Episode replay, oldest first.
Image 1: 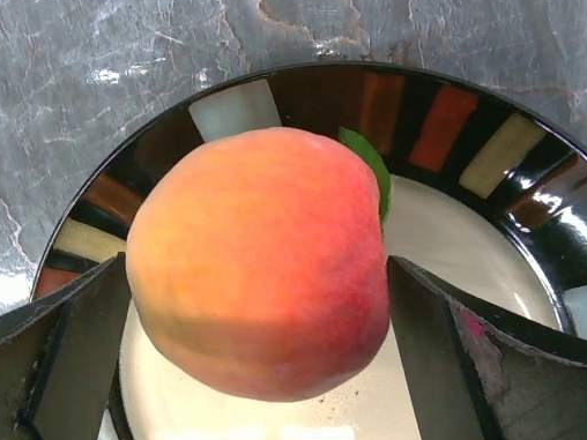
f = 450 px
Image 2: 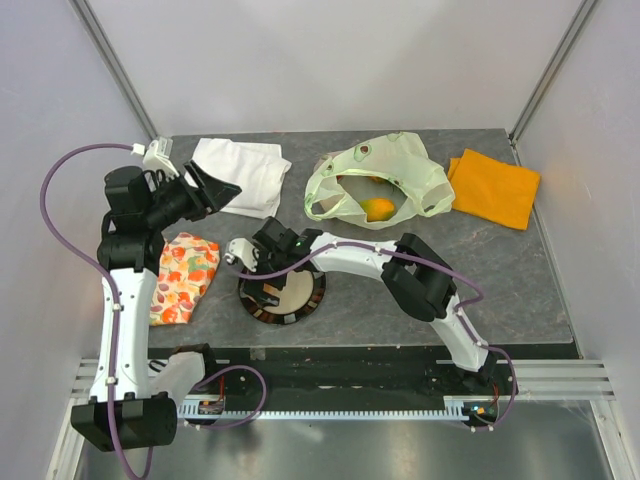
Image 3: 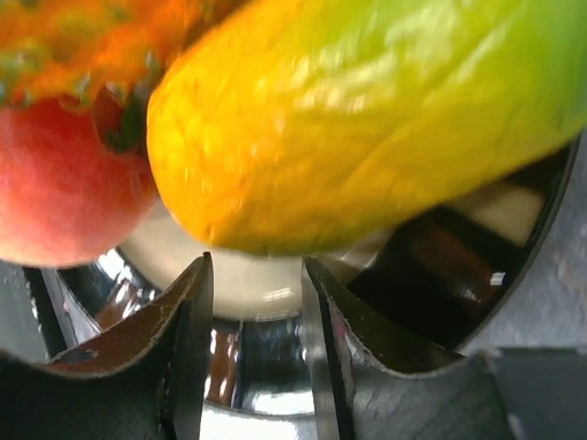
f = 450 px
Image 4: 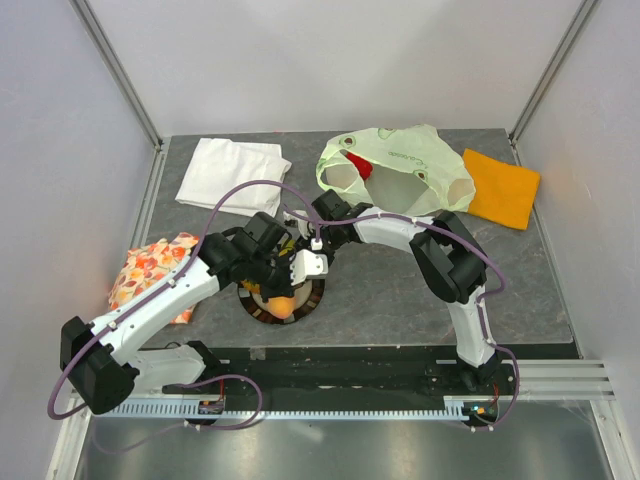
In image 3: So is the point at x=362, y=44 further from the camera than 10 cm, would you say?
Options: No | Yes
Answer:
No
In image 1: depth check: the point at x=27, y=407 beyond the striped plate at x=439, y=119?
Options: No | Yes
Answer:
No
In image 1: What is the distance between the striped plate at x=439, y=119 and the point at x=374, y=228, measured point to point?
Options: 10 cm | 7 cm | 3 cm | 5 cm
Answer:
5 cm
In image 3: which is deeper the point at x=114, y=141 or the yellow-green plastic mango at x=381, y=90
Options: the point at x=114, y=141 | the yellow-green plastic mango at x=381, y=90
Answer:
the point at x=114, y=141
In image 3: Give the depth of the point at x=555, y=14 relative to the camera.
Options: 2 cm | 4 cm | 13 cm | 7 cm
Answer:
7 cm
